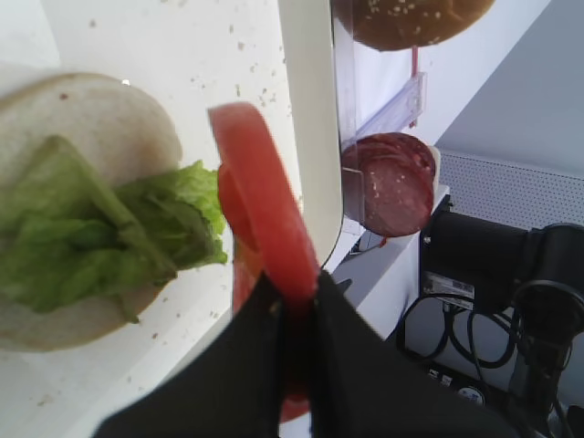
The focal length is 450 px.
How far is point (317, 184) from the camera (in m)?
0.269
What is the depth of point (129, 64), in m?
0.155
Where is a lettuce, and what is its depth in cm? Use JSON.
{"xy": [101, 214], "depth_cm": 13.2}
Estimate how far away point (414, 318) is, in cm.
52.7
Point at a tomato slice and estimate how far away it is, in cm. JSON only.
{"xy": [260, 209], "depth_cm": 9.5}
